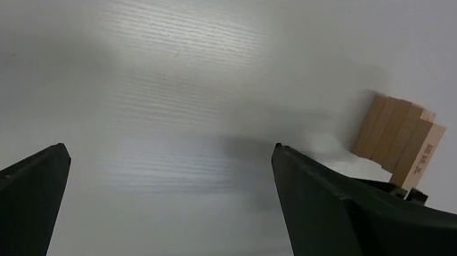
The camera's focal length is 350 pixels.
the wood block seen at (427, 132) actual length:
3 inches
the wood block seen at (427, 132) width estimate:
1 inch
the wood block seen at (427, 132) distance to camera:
14 inches
